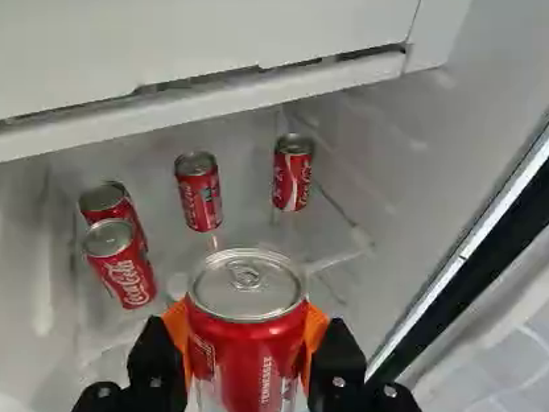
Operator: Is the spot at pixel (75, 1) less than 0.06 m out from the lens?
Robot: no
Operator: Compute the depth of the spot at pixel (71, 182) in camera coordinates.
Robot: around 0.467 m
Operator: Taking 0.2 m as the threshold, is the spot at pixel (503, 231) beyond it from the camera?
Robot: yes
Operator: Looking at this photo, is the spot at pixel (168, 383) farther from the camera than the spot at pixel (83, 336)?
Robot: no
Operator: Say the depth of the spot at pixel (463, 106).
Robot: around 0.293 m
